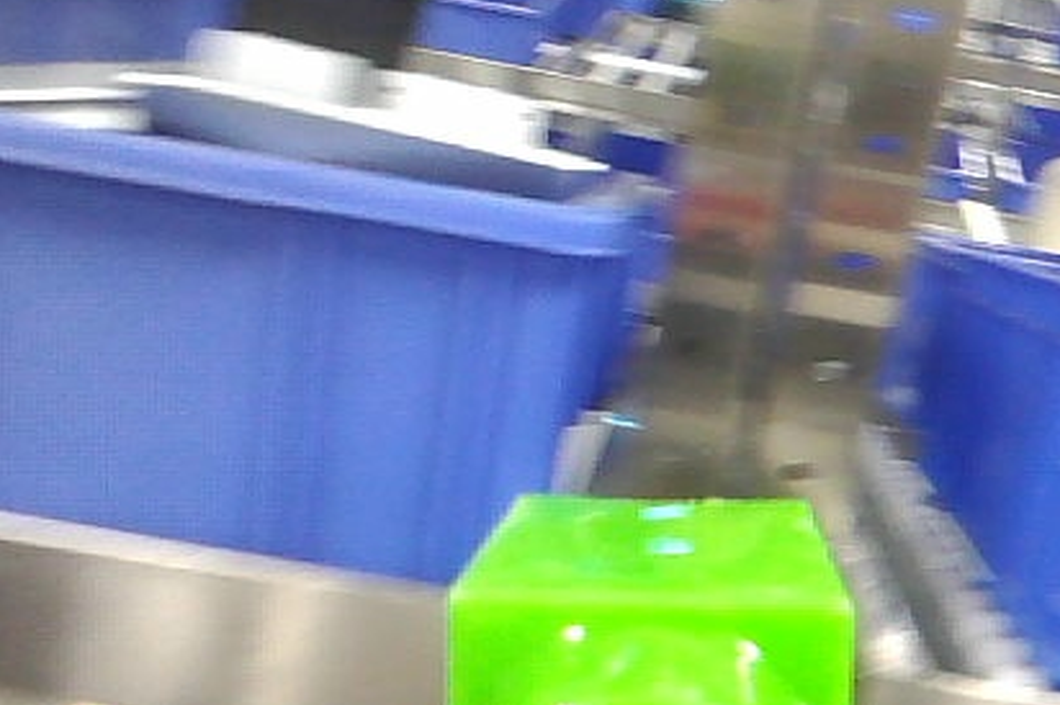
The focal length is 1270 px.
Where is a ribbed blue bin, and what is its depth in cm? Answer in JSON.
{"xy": [165, 338], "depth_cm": 47.7}
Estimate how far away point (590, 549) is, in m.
0.11
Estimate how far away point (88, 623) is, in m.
0.48
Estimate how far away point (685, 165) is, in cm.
56.2
